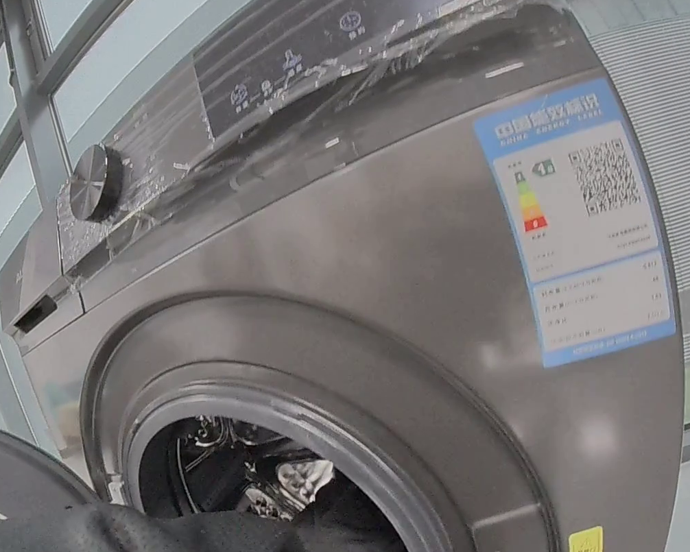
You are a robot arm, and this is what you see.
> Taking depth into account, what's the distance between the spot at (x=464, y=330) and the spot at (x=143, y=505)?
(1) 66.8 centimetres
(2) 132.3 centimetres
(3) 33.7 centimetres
(3) 33.7 centimetres
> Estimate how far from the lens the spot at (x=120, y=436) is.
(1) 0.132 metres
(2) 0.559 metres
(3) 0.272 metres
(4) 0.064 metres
(3) 0.272 metres
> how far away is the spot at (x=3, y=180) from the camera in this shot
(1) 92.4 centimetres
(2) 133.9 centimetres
(2) 133.9 centimetres
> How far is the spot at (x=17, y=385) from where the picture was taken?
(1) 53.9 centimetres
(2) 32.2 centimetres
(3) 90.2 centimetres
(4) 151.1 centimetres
(4) 151.1 centimetres
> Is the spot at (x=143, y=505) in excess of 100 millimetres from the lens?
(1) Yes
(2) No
(1) Yes
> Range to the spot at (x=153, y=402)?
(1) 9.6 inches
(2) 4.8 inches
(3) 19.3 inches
(1) 9.6 inches
